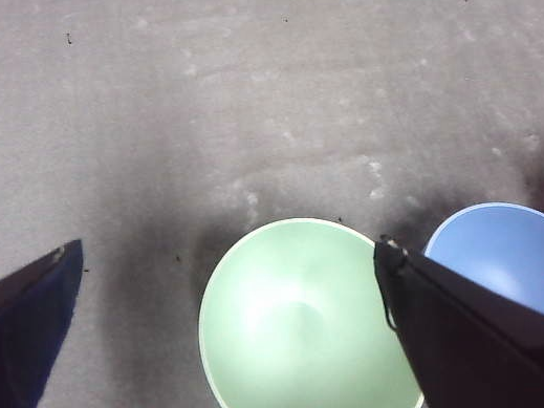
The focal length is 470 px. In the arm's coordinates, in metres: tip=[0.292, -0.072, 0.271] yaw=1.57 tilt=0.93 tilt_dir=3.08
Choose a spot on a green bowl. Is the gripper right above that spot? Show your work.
Green bowl: pixel (296, 335)
Going straight down, the gripper lands at: (208, 371)
Offset right in the image ≈ 0.070 m
Offset up in the image ≈ 0.035 m
Image right, in the arm's axes = (cos(yaw), sin(yaw)) = (cos(1.57), sin(1.57)) = (0.001, 1.000)
Image up, in the arm's axes = (-sin(yaw), cos(yaw)) = (-1.000, 0.001)
Move = offset right · image right + offset up · image up = 0.070 · (0.001, 1.000) + 0.035 · (-1.000, 0.001) = (-0.035, 0.070) m
Target = tip + move = (0.292, -0.072) + (-0.035, 0.070) = (0.257, -0.002) m
Distance to move = √((-0.035)² + 0.070²) = 0.078 m
Lined up (within 0.02 m)? 0.078 ≥ 0.02, so no
